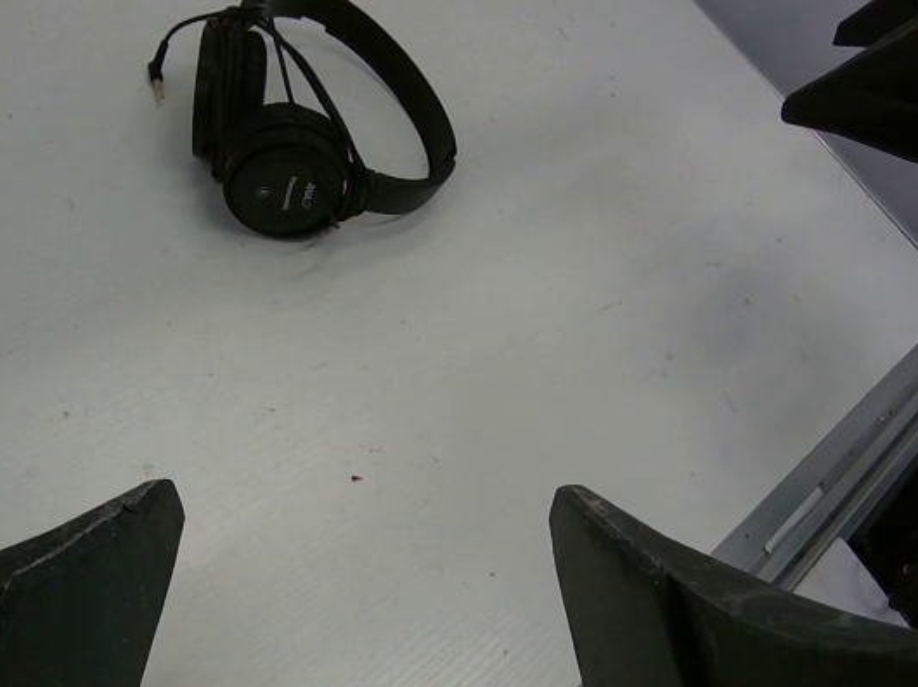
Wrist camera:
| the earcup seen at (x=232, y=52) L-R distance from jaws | 7.5 cm to the left |
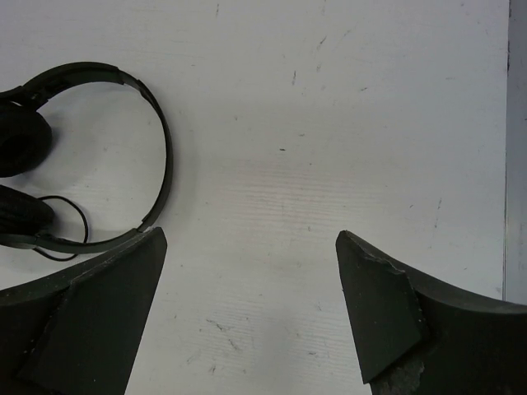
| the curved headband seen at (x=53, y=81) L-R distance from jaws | 17.7 cm to the left |
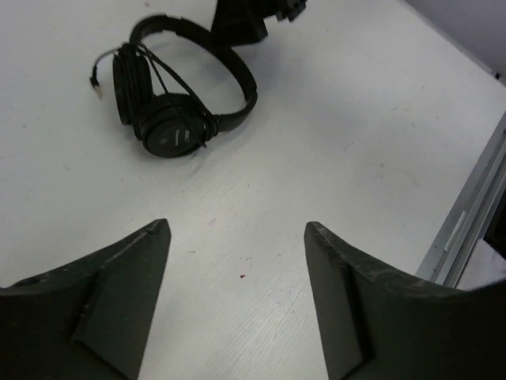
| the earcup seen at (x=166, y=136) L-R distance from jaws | 7.4 cm to the left |
